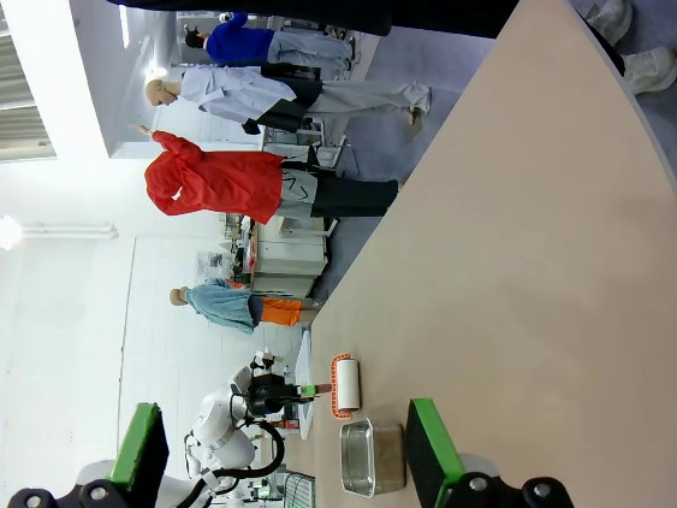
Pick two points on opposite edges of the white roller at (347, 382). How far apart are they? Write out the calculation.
Actual span ≈ 10.4 cm
Endpoints: (347, 359), (349, 410)
Apparent span = √((349 − 347)² + (410 − 359)²) = 51 px
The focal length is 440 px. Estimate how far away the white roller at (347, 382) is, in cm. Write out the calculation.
Distance = focal length × actual span ÷ apparent span = 440 × 10.4 ÷ 51 = 89.7 cm
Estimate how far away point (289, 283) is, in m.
5.661
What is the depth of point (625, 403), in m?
0.247
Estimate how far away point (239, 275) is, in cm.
538.6
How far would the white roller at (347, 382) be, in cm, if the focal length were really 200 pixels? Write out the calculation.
Distance = focal length × actual span ÷ apparent span = 200 × 10.4 ÷ 51 = 40.8 cm
